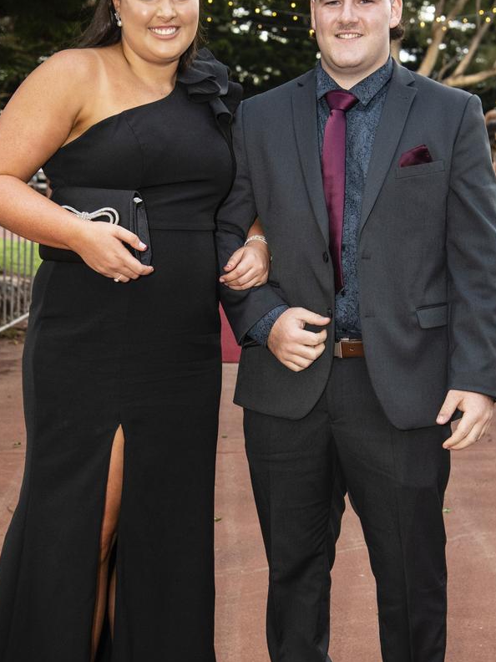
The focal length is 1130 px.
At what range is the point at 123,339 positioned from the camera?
306 centimetres

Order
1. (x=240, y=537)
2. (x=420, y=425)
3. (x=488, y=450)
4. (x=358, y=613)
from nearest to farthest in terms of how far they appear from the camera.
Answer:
1. (x=420, y=425)
2. (x=358, y=613)
3. (x=240, y=537)
4. (x=488, y=450)

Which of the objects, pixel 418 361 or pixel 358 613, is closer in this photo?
pixel 418 361

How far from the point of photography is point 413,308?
3.00m

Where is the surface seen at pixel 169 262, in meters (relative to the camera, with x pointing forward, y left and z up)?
(3.04, 0.21, 0.18)

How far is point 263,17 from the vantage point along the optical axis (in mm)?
19510

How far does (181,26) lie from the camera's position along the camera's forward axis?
119 inches

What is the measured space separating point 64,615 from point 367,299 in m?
1.19

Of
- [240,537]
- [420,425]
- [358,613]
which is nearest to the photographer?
[420,425]

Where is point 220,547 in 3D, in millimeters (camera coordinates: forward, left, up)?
(5206, 125, -997)

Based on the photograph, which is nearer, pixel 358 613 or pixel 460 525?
pixel 358 613

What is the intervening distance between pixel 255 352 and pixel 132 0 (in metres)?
1.02

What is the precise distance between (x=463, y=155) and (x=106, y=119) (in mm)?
931

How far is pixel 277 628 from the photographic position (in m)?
3.30

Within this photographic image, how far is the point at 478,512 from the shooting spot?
18.8 ft

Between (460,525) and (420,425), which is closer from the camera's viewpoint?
(420,425)

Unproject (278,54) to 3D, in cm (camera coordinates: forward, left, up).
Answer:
(2881, -77, 699)

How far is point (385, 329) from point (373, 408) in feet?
0.75

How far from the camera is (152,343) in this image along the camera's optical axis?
122 inches

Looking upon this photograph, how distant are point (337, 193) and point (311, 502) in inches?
34.2

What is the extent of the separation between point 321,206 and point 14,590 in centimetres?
134

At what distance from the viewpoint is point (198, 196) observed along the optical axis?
3.08m

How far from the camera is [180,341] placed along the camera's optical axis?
10.3 feet
